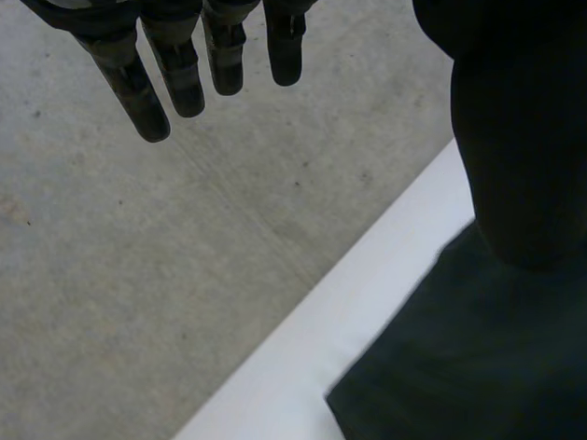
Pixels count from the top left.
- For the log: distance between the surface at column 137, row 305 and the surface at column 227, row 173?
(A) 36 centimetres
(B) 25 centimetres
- B
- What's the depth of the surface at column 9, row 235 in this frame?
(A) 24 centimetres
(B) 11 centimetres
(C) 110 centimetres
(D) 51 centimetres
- D
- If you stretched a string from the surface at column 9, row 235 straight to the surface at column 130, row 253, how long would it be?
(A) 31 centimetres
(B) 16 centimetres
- B
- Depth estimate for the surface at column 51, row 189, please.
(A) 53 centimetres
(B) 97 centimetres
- A
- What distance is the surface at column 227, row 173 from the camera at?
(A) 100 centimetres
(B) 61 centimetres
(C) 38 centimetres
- B
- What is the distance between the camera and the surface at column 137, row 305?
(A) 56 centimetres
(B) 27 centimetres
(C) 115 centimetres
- A
